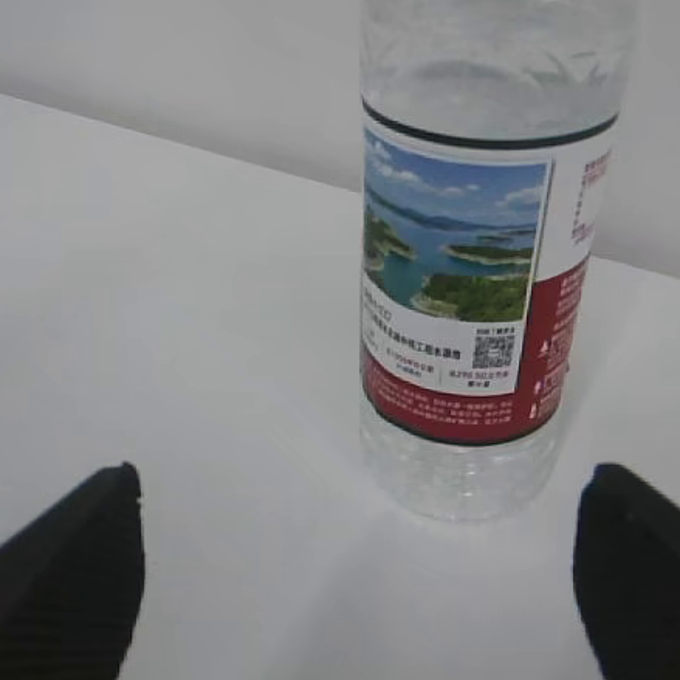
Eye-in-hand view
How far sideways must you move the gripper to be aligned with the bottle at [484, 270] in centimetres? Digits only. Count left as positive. -3.2
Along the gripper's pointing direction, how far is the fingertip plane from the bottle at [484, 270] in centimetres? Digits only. 7.1
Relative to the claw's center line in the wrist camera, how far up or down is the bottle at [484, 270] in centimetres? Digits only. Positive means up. +1.2
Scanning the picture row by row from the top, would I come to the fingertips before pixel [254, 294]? no
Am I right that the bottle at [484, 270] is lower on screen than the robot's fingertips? no
